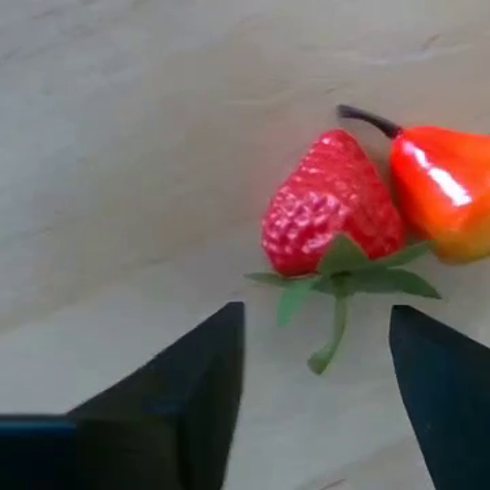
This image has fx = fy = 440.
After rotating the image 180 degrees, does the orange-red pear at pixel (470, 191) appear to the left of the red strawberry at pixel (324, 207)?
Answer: yes
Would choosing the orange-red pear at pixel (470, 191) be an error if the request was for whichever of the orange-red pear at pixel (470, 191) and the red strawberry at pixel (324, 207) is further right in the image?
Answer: no
